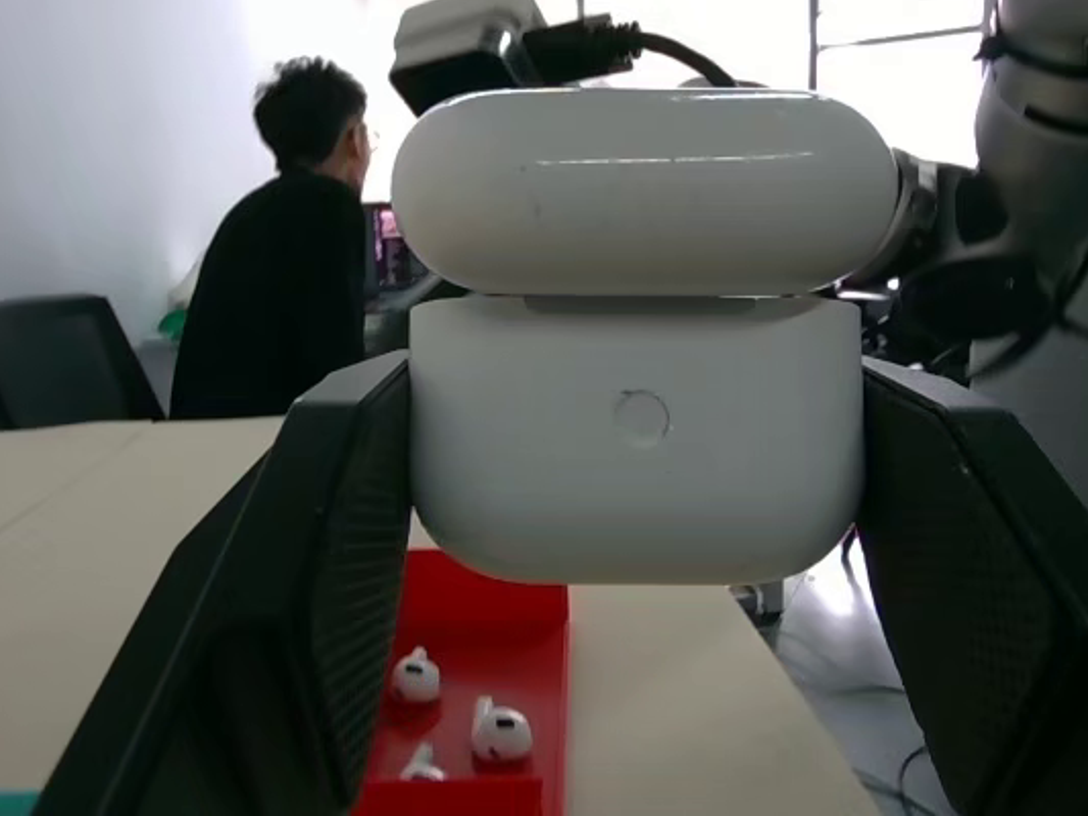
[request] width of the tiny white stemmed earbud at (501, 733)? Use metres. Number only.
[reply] 0.02
